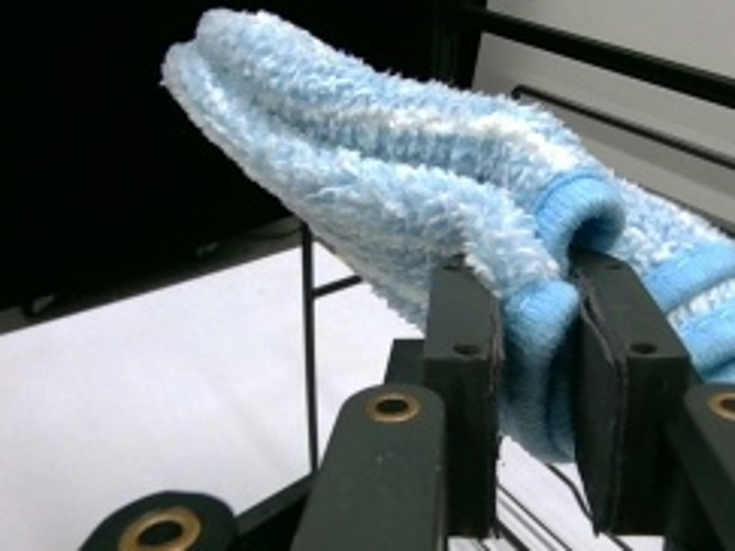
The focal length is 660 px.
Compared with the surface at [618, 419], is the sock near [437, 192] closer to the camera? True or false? False
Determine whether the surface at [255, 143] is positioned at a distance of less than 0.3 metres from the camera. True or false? True
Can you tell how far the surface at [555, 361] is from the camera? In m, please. 0.088 metres
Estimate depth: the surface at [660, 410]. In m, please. 0.069 metres
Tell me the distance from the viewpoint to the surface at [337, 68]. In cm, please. 15.0 centimetres
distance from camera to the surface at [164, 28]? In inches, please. 55.3 inches
